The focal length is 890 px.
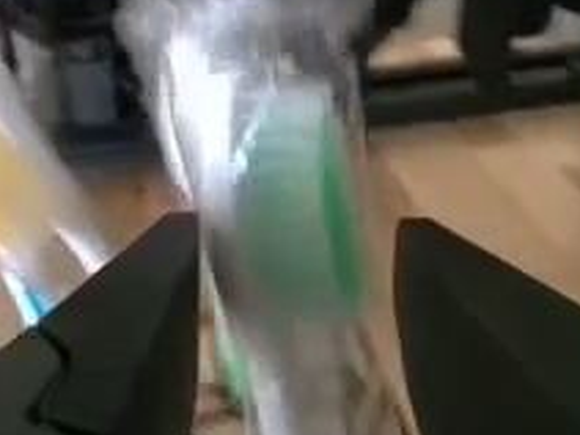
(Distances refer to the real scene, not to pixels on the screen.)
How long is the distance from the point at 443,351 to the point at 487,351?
0.012 meters

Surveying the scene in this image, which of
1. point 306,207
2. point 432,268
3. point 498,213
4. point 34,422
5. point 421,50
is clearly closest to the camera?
point 34,422

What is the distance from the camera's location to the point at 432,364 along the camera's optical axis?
0.097 m

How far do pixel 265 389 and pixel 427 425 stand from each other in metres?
0.030

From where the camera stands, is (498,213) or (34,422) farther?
(498,213)

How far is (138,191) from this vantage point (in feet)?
1.851

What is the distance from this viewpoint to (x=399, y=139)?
607mm

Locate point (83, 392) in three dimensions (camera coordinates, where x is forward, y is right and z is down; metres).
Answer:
(0.065, -0.015, 0.013)

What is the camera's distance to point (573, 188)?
1.710ft

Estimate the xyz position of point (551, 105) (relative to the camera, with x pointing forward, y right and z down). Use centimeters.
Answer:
(63.5, 18.2, -7.9)

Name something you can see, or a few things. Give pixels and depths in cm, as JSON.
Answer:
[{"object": "wrapped brush", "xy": [270, 174], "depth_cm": 11.7}]

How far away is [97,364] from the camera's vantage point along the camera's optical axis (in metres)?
0.069

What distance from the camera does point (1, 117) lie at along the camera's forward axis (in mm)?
149

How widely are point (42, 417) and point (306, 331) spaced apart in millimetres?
63

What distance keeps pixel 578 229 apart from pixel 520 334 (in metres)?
0.420

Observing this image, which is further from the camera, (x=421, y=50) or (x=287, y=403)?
(x=421, y=50)

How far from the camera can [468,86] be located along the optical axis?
62.8 cm

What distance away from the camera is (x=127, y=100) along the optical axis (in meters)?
0.583
